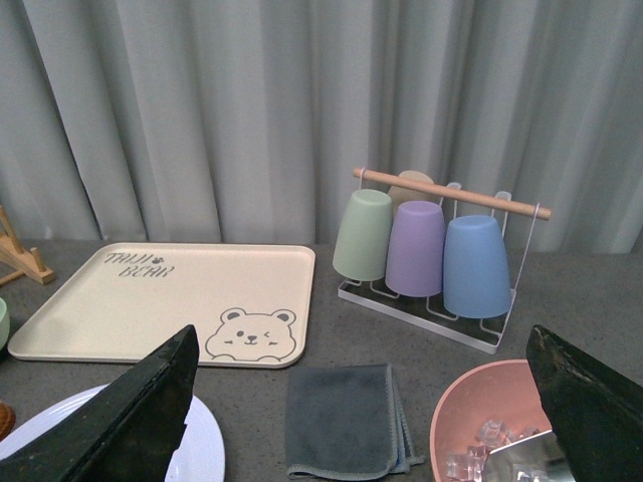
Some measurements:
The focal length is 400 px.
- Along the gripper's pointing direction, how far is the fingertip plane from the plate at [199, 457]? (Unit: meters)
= 0.140
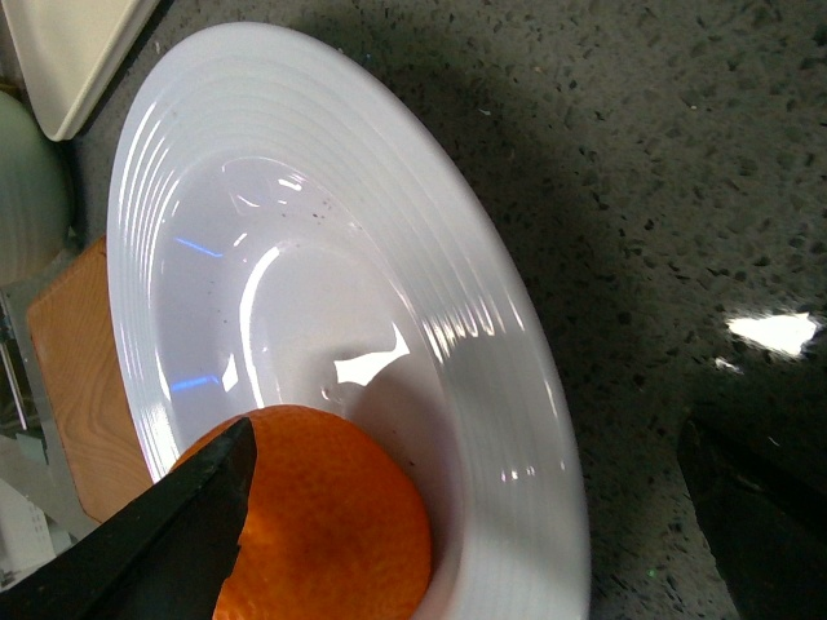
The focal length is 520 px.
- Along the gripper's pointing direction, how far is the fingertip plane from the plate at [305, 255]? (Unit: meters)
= 0.077
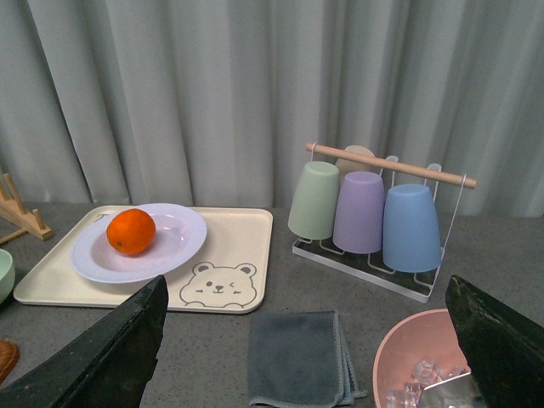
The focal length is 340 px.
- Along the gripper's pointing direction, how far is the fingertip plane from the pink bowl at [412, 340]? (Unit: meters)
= 0.158
